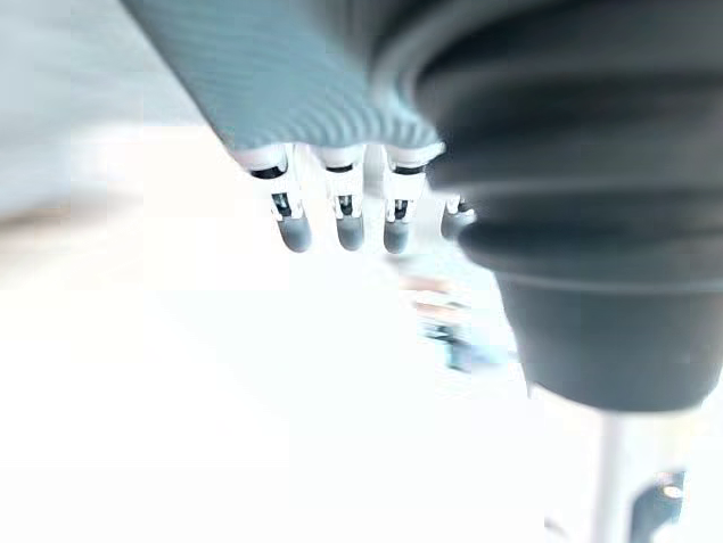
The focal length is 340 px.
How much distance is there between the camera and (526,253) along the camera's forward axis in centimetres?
7.1

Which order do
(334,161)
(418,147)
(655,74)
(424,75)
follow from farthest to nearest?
1. (334,161)
2. (418,147)
3. (424,75)
4. (655,74)

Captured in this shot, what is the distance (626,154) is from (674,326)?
35 mm

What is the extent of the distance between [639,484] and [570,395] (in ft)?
0.123

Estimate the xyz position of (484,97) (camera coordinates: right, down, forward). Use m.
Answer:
(0.022, -0.031, 0.062)

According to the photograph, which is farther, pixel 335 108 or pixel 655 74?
pixel 335 108

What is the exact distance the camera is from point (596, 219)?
0.206 feet

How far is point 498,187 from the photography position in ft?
0.227

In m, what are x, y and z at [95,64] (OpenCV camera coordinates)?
(-0.178, -0.138, 0.240)

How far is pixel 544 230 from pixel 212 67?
0.080 m

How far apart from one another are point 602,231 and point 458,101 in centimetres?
3.6

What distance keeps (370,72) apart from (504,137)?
3.2cm

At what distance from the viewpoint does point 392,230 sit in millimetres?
180

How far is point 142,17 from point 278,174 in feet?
0.190

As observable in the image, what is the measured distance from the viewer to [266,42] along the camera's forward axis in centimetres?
7.0

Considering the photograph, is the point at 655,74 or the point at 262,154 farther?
the point at 262,154

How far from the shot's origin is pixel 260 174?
12.4cm

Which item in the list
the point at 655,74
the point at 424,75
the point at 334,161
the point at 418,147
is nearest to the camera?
the point at 655,74

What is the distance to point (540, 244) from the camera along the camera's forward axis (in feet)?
0.225

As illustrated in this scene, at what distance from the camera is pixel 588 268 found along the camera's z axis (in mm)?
64

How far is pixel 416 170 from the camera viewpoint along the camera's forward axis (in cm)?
12.9

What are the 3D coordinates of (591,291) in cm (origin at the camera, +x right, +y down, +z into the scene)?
(4.4, 0.4, 6.5)

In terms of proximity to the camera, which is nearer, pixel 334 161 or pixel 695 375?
pixel 695 375
